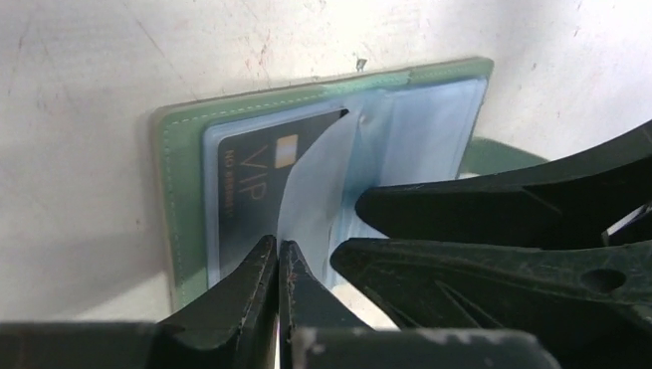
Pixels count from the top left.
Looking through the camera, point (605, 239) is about 0.163 meters away.
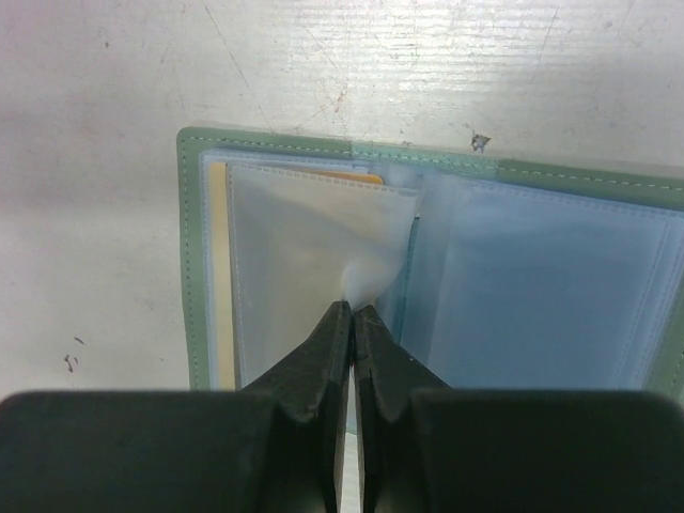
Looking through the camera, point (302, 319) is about 0.156 meters away.
